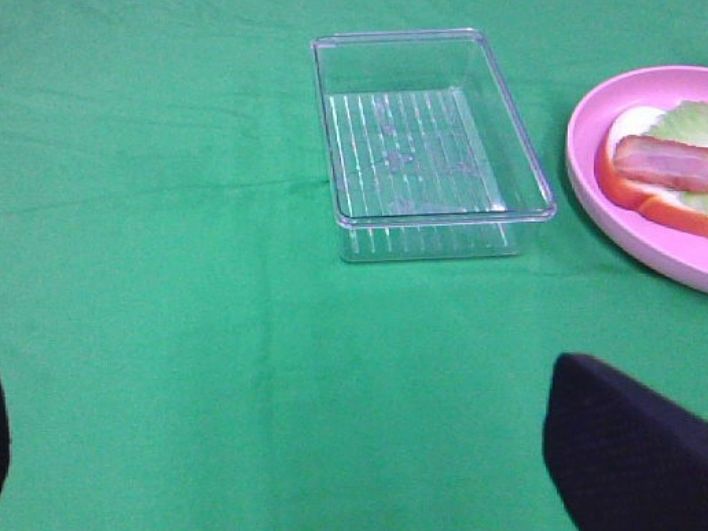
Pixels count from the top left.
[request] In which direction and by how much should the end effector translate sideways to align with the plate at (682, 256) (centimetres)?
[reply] 26.6cm to the right
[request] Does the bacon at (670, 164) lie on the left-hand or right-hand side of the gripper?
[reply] right
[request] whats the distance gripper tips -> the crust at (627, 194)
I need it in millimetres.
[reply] 417mm
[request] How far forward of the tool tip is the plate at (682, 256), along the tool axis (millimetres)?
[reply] 298mm
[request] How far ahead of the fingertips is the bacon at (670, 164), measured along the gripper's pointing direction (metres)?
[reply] 0.327m
